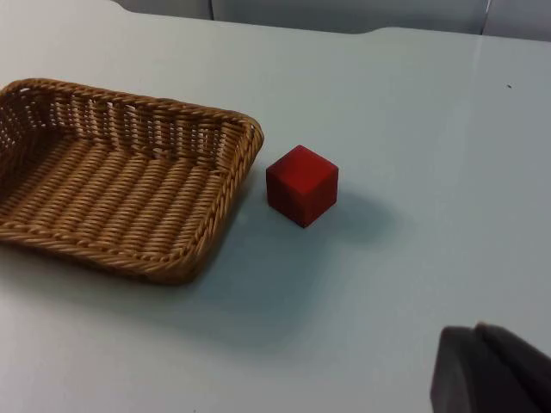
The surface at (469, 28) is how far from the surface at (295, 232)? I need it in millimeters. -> ~463 mm
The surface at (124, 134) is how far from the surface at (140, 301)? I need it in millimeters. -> ~203 mm
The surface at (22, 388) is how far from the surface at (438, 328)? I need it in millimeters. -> ~331 mm
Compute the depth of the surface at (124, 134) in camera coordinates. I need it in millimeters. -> ~569 mm
